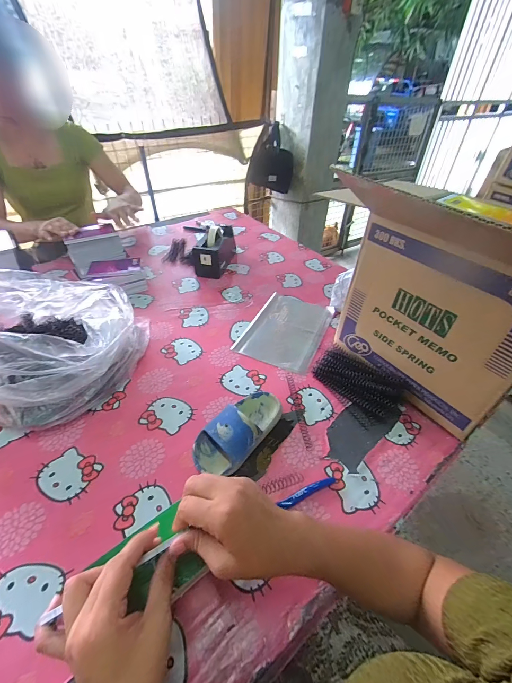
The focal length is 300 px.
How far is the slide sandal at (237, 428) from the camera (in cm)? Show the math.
Endpoints: (269, 393), (199, 472)
Actual size: about 17.4 cm
Size in pixels = sqrt((269 - 199)^2 + (472 - 393)^2) = 106 px
Distance = focal length * actual size / size in pixels = 300 * 17.4 / 106 = 49.2 cm
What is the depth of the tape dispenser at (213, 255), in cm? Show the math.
Endpoints: (219, 226), (218, 278)
Actual size: about 16.3 cm
Size in pixels = sqrt((219 - 218)^2 + (278 - 226)^2) = 52 px
Distance = focal length * actual size / size in pixels = 300 * 16.3 / 52 = 94.0 cm
